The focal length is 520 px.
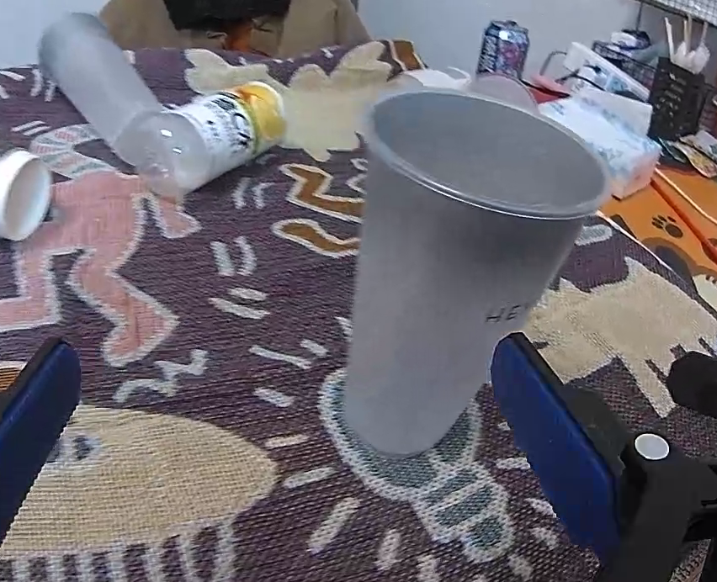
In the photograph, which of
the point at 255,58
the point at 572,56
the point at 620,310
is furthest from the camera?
the point at 572,56

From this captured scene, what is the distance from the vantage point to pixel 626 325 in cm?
33.4

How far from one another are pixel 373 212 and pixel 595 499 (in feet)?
0.37

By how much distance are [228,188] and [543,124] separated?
10.77 inches

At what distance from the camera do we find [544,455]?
0.10m

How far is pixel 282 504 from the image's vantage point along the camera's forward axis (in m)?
0.21

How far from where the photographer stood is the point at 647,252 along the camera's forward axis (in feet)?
1.32

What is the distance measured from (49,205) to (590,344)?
0.40m

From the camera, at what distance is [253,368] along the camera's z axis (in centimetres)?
26.4

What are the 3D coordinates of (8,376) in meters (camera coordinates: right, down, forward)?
(-0.175, 0.052, 0.221)

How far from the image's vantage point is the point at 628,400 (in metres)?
0.28

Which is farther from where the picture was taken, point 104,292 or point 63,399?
point 104,292

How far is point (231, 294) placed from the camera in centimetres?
30.3

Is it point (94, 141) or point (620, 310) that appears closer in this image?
point (620, 310)

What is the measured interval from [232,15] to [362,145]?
673mm

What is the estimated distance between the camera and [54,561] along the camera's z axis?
163 mm

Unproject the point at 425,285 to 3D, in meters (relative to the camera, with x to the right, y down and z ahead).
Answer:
(0.021, -0.001, 0.159)

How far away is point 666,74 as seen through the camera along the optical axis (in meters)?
0.66

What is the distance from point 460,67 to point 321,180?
46.82 inches

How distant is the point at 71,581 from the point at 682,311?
0.42 meters

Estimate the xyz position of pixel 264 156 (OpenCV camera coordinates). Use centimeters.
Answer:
(-8.3, -11.8, 44.2)

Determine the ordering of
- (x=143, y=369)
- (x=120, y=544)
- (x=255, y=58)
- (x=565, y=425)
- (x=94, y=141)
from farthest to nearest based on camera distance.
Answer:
(x=255, y=58), (x=94, y=141), (x=143, y=369), (x=120, y=544), (x=565, y=425)

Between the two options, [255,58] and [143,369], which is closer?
[143,369]
